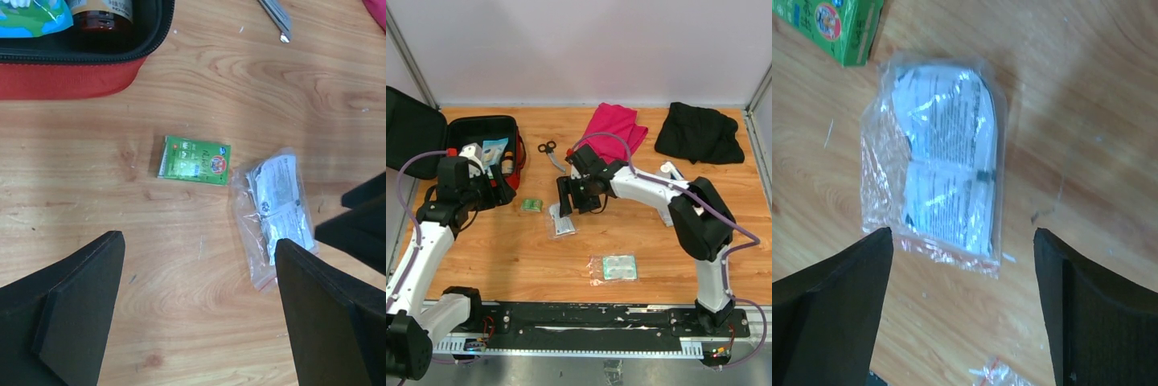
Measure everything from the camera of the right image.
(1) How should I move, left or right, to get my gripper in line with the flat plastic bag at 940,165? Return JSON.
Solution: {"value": "left"}
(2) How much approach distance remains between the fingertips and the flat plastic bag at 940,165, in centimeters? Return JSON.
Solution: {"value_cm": 4.0}
